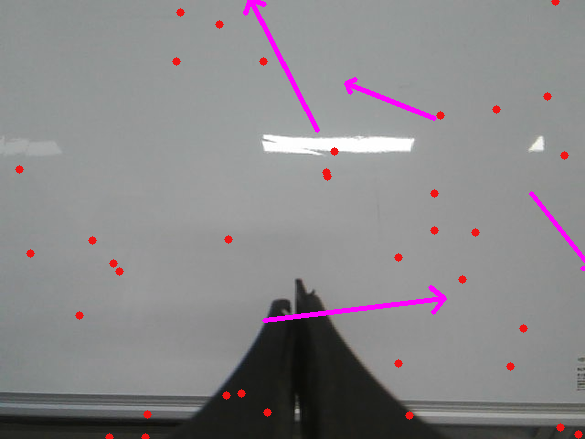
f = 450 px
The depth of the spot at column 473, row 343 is 0.364 m.
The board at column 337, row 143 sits 0.352 m from the camera.
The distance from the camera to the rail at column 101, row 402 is 0.373 m.
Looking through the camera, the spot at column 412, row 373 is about 0.369 m away.
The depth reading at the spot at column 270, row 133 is 0.353 m.
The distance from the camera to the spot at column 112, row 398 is 0.375 m.
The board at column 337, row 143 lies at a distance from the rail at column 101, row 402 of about 0.286 m.
